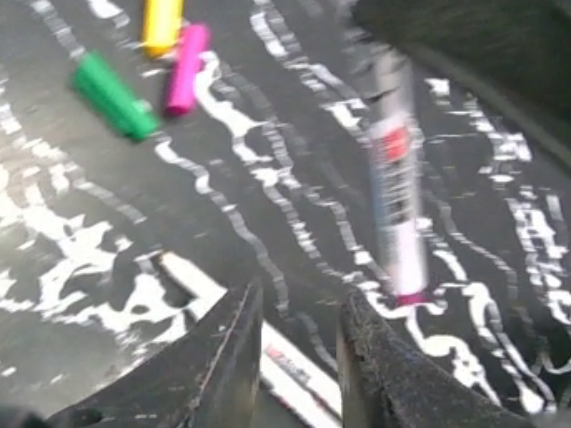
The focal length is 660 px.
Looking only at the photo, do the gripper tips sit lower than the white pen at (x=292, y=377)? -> Nope.
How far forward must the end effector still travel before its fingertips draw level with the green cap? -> The green cap lies ahead of the gripper tips, along the gripper axis, by 139 millimetres.
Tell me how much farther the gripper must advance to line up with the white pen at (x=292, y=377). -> Only counting the approach direction, the white pen at (x=292, y=377) is forward of the fingertip plane by 58 millimetres.
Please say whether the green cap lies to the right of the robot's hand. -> nope
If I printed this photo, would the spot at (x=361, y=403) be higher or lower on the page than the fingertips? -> In the photo, the spot at (x=361, y=403) appears lower than the fingertips.
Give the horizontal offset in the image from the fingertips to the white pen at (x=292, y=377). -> For the fingers to line up with the white pen at (x=292, y=377), the hand should shift 4 millimetres left.
